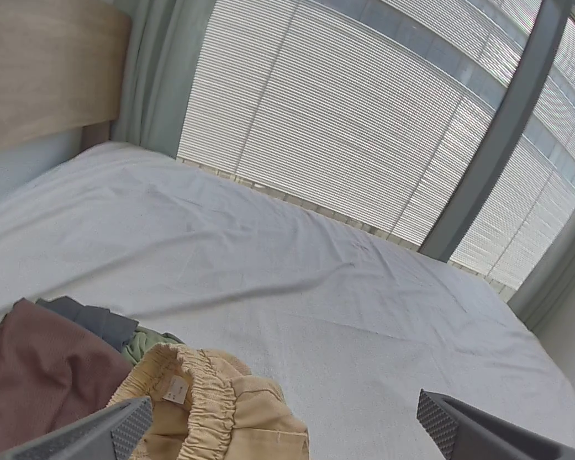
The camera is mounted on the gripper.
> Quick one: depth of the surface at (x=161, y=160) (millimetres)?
approx. 996 mm
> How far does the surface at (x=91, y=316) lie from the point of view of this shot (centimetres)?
approx. 28.4 cm
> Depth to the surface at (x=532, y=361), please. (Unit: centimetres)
approx. 77.9 cm
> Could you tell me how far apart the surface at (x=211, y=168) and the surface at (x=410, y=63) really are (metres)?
approx. 0.970 m
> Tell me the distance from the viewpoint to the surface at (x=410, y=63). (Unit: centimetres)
approx. 109.5 cm
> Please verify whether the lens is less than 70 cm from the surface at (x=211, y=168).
no
